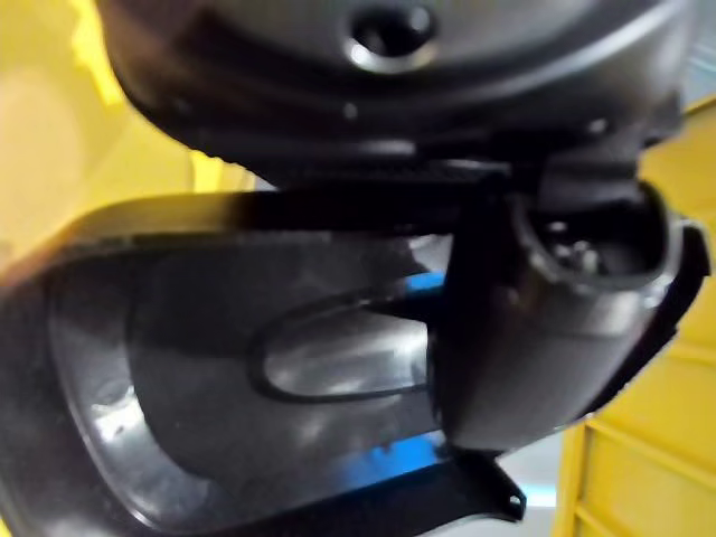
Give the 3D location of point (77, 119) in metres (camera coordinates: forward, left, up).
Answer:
(0.140, 0.126, 0.072)

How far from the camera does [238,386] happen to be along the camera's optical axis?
12.5 cm

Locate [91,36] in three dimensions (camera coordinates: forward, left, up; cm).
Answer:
(13.4, 11.6, 10.4)

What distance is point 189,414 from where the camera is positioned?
12.2 centimetres

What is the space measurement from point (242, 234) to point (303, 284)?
0.134 ft

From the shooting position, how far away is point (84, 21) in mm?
129

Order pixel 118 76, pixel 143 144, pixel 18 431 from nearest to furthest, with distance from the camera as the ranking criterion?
1. pixel 118 76
2. pixel 18 431
3. pixel 143 144

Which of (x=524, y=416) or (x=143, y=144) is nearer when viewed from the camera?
(x=524, y=416)

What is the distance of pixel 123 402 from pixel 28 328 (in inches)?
1.65

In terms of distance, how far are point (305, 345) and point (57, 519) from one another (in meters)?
0.086

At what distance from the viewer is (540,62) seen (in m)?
0.040

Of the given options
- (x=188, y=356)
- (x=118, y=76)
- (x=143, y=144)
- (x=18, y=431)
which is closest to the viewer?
(x=118, y=76)

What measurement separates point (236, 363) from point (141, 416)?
0.122 feet

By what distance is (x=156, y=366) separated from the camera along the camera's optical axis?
0.115m

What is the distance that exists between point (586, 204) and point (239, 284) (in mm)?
95

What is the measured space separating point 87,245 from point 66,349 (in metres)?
0.048

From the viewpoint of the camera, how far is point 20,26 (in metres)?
0.108

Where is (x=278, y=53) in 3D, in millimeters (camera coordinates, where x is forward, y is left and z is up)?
(41, 12, 29)

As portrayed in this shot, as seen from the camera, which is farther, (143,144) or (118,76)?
(143,144)

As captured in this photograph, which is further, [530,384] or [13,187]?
[13,187]

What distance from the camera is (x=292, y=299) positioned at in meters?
0.112

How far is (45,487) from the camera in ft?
0.301

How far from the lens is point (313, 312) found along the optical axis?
0.375ft
